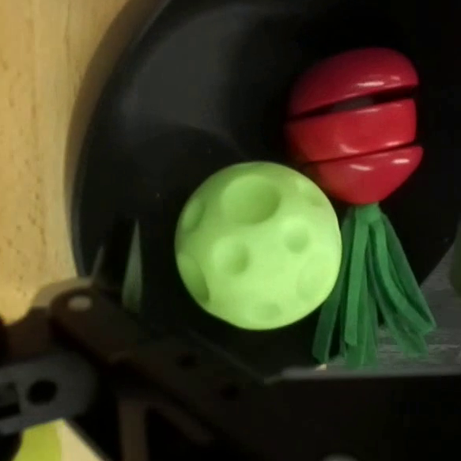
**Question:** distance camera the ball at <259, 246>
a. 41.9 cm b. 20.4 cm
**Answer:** b

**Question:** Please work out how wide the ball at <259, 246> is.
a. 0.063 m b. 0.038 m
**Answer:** a

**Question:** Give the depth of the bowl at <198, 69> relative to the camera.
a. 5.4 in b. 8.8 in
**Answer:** b

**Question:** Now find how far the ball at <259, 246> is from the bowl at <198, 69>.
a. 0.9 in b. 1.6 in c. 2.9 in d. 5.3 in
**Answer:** c

